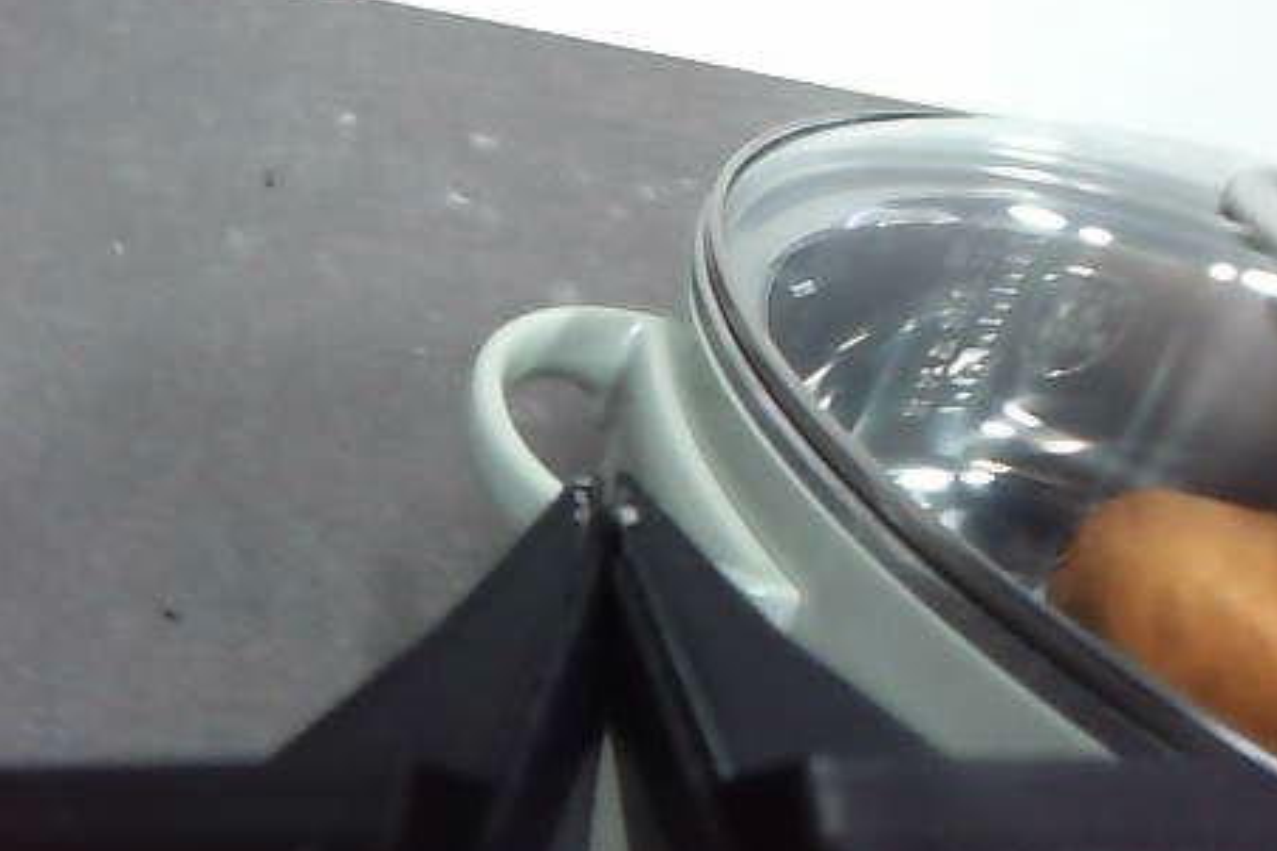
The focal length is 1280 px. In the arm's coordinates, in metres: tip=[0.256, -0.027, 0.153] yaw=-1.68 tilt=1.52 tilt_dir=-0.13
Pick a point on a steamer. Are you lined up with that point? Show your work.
Steamer: at (809, 566)
Spot straight below the gripper: below the picture
Offset right in the picture ~ 0.032 m
Offset up in the picture ~ 0.026 m
Picture right, in the arm's axes = (cos(yaw), sin(yaw)) = (cos(-1.68), sin(-1.68)) = (-0.109, -0.994)
Picture up, in the arm's axes = (-sin(yaw), cos(yaw)) = (0.994, -0.109)
Move = offset right * picture right + offset up * picture up = 0.032 * (-0.109, -0.994) + 0.026 * (0.994, -0.109) = (0.022, -0.035) m
New position = tip + move = (0.256, -0.027) + (0.022, -0.035) = (0.278, -0.062) m
Distance to move = sqrt(0.022**2 + (-0.035)**2) = 0.041 m
Lined up (within 0.02 m)? 0.041 >= 0.02, so no
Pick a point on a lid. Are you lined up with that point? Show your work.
Lid: at (1007, 343)
Spot straight below the gripper: below the picture
Offset right in the picture ~ 0.117 m
Offset up in the picture ~ 0.175 m
Picture right, in the arm's axes = (cos(yaw), sin(yaw)) = (cos(-1.68), sin(-1.68)) = (-0.109, -0.994)
Picture up, in the arm's axes = (-sin(yaw), cos(yaw)) = (0.994, -0.109)
Move = offset right * picture right + offset up * picture up = 0.117 * (-0.109, -0.994) + 0.175 * (0.994, -0.109) = (0.161, -0.135) m
New position = tip + move = (0.256, -0.027) + (0.161, -0.135) = (0.417, -0.162) m
Distance to move = sqrt(0.161**2 + (-0.135)**2) = 0.210 m
Lined up (within 0.02 m)? 0.210 >= 0.02, so no
